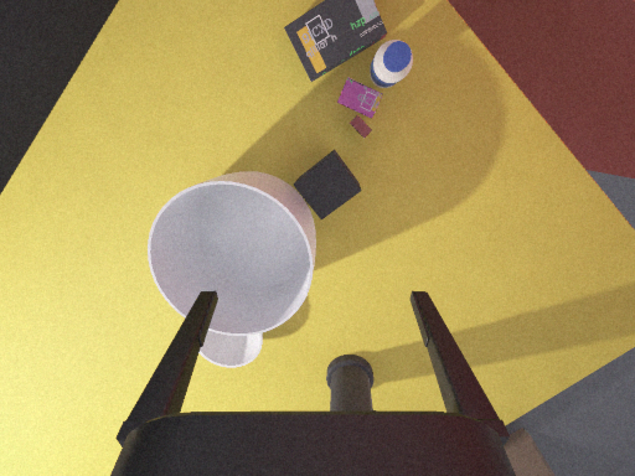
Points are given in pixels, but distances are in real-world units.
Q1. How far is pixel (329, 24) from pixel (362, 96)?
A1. Approx. 100 mm

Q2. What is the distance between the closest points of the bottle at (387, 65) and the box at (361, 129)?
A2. Approx. 49 mm

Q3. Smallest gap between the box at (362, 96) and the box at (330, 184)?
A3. Approx. 62 mm

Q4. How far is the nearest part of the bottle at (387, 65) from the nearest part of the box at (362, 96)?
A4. Approx. 7 mm

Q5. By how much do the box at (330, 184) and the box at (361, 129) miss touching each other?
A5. Approx. 42 mm

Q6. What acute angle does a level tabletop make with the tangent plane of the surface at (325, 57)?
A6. Approx. 0 deg

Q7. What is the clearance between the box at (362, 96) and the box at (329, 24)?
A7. Approx. 21 mm

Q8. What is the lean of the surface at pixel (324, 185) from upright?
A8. Approx. 90 deg

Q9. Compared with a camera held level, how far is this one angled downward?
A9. Approx. 71 deg

